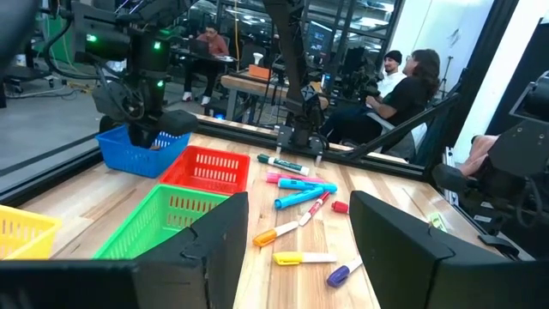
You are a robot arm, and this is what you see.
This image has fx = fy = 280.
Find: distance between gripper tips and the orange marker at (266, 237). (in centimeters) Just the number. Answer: 28.4
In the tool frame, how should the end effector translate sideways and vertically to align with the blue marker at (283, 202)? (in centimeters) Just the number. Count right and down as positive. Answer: (0.1, 17.4)
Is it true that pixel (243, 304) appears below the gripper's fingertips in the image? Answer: yes
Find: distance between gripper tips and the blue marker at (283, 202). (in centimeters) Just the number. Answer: 36.1
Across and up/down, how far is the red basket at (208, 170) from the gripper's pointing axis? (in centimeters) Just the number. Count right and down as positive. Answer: (-13.5, 14.1)
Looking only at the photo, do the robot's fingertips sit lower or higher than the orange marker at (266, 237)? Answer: higher
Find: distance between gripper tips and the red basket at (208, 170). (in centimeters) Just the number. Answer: 42.2
